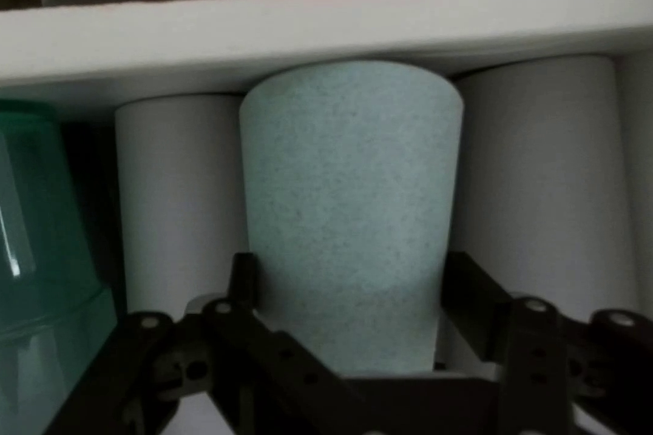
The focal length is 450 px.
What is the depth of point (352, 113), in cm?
12.8
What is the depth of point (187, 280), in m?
0.191
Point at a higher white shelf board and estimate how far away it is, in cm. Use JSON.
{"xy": [87, 57], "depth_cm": 12.8}
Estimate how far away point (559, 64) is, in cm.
17.8
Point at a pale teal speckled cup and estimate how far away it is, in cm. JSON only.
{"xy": [352, 123], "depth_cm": 12.8}
